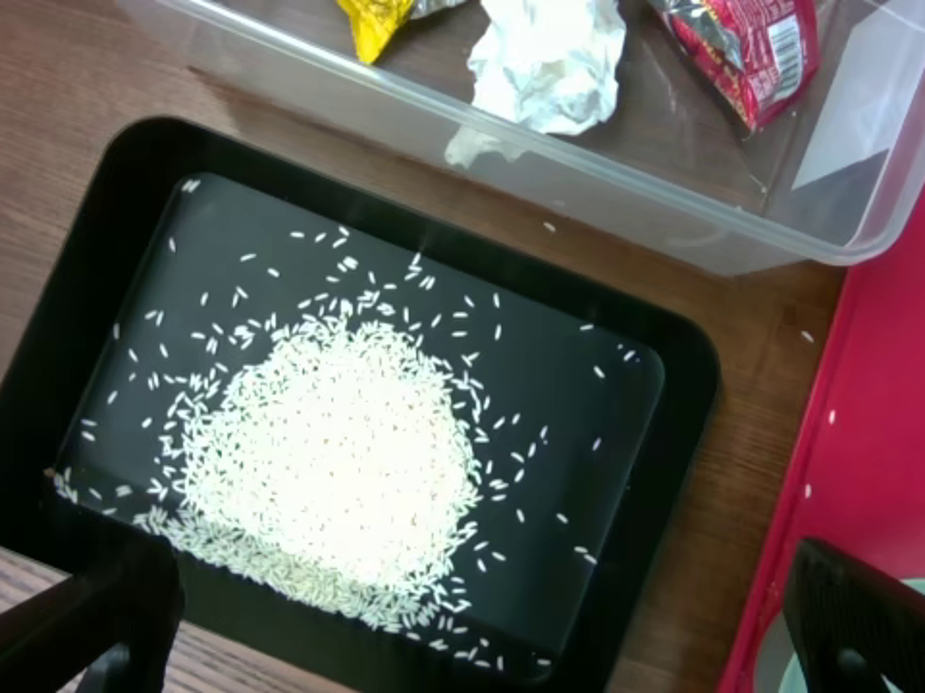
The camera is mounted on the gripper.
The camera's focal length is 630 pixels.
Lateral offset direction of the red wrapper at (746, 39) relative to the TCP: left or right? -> Hmm, right.
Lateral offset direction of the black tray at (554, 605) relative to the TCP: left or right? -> Hmm, right.
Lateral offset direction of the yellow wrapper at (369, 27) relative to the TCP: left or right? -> Hmm, left.
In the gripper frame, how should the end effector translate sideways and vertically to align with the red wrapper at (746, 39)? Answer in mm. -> The gripper should go 105 mm right and 74 mm up.
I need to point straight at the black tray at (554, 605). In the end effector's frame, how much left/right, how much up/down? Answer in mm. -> In the gripper frame, pointing the fingers straight at the black tray at (554, 605) calls for a shift of 30 mm right and 158 mm down.
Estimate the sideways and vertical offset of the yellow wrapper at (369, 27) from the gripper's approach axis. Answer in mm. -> Move 55 mm left and 79 mm up.
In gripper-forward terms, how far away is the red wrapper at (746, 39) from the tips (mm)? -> About 212 mm.
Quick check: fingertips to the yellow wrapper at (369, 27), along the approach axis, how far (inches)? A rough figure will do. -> The yellow wrapper at (369, 27): 10 in.
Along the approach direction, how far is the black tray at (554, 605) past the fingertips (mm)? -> 133 mm or so.
